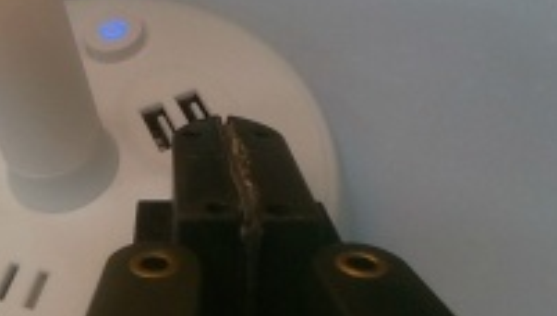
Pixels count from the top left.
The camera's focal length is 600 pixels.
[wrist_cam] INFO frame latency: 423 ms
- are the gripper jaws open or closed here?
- They look closed, or very nearly so.
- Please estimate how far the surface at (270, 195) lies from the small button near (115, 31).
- about 8.2 cm
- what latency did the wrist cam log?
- It logged 423 ms.
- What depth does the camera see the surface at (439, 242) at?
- about 15.2 cm
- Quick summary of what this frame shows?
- A dark gripper with its two jaws together is in front of a round white base that has a glowing blue button, a pair of USB-style ports and an upright post.
